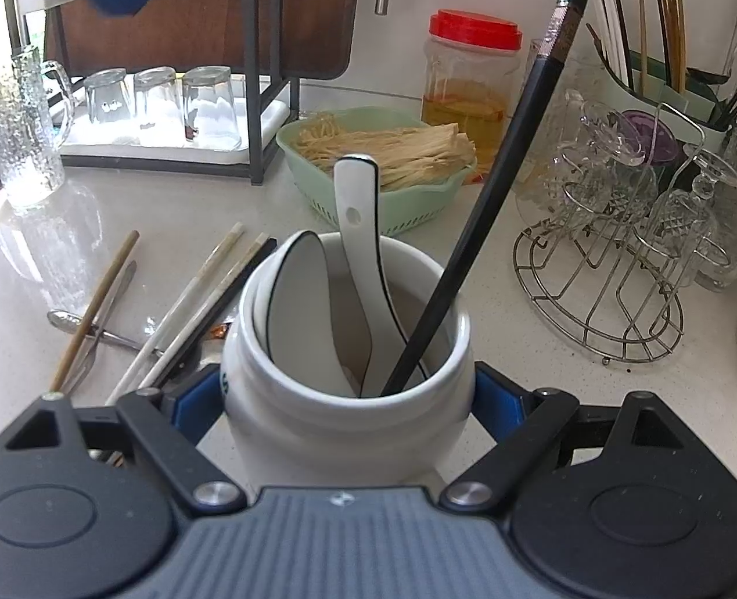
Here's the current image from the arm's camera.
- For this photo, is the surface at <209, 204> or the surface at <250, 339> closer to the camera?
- Pretty sure it's the surface at <250, 339>.
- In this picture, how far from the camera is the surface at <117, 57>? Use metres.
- Approximately 0.353m.
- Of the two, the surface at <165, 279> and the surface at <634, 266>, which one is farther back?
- The surface at <634, 266>, it's more distant.
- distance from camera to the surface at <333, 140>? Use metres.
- 0.338m.
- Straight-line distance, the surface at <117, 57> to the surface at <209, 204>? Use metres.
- About 0.213m apart.
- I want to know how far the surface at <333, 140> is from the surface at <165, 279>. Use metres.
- Roughly 0.176m.
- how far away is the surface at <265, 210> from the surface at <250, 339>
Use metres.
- About 0.289m, straight-line.
